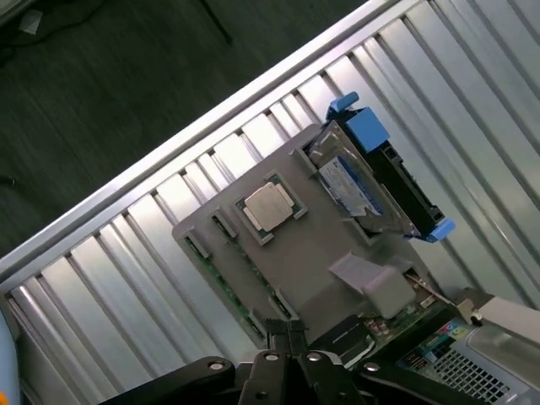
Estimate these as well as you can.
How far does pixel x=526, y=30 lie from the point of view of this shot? 0.400 meters
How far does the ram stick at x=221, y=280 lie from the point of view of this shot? 0.356 meters
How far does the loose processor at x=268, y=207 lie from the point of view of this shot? 0.360 meters
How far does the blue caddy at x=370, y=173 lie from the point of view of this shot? 0.234 meters
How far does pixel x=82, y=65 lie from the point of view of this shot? 1.237 meters
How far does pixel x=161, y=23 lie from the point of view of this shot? 1.255 meters
